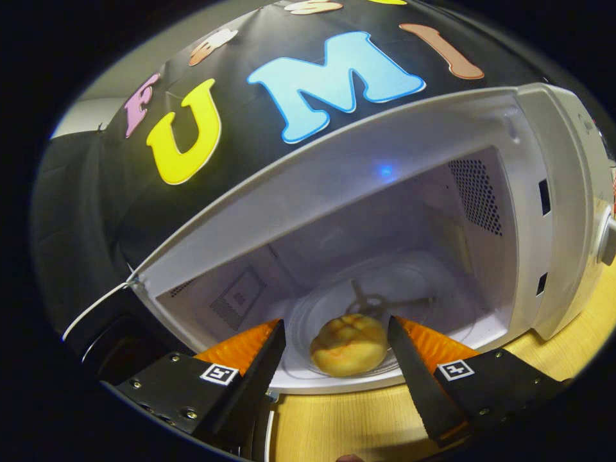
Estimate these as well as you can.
What's the camera depth reading for the surface at <244, 350>? Report lengths in millimetres. Return JSON. Answer: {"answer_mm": 97}
Please determine how far apart the bun at <348, 344> and the surface at <250, 90> are. Report lengths in millimetres. Return JSON. Answer: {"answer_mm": 593}
Give an estimate of the distance between the surface at <342, 305> and the surface at <210, 120>. Report lengths in millimetres. Return JSON. Answer: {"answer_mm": 571}
